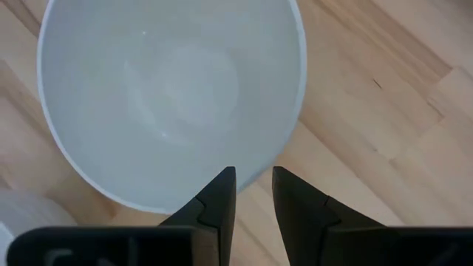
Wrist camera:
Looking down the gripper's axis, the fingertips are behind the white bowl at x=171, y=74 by 0.100m.
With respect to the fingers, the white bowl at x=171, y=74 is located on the left.
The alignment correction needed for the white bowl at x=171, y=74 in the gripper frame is 0.061m to the left and 0.033m up.
